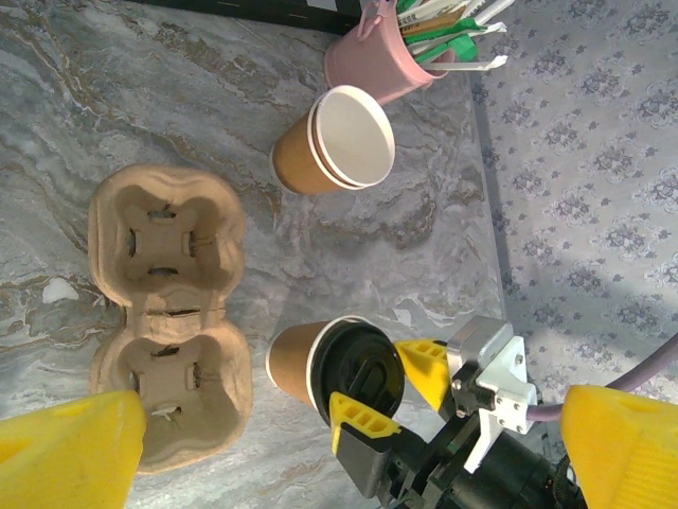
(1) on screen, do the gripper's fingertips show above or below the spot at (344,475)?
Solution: Above
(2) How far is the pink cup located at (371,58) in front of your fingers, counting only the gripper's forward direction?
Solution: 404 millimeters
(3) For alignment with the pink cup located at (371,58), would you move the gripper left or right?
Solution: Right
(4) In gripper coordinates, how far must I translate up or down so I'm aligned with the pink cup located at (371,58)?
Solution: Up 70 millimeters
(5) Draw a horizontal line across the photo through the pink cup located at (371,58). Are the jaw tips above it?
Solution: No
